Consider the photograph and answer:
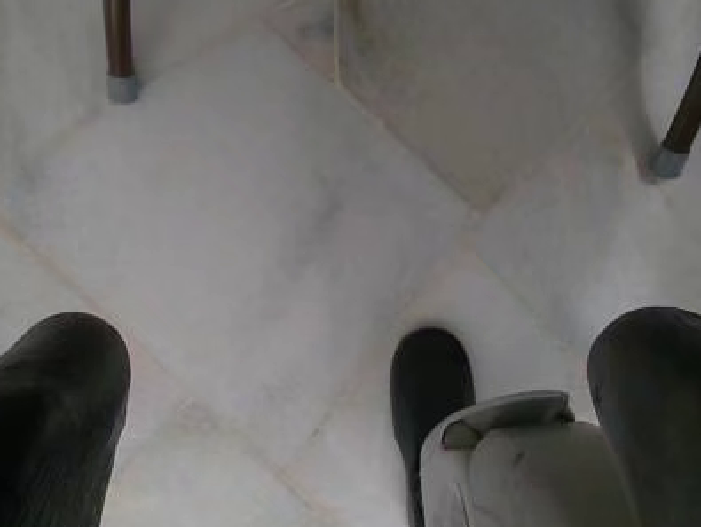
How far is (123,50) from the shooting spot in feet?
1.866

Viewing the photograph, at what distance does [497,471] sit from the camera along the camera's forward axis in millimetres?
261

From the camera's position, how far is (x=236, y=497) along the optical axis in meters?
0.600

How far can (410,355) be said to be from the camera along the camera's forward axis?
1.942 ft

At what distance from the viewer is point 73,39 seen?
610 mm

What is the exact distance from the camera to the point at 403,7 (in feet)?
2.011

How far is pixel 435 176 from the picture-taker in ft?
1.995

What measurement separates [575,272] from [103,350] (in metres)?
0.557

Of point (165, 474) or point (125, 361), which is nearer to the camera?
point (125, 361)

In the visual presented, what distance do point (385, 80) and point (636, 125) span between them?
20.7cm

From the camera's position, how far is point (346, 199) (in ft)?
1.993

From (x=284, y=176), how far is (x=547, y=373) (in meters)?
0.272

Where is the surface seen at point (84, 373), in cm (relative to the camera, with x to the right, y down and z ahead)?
(-3.2, 1.3, 8.5)

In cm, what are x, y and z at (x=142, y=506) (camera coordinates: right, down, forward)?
(-17.8, 20.9, 60.1)

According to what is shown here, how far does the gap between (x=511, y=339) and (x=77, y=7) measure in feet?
1.502

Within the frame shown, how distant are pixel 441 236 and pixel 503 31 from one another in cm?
17.6

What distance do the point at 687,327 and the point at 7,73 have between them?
0.639 metres

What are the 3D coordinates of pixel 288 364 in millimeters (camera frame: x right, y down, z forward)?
(-52, 85, 603)

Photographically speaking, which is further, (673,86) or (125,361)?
(673,86)

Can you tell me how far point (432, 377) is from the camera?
580 millimetres

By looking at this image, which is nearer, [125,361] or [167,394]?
[125,361]
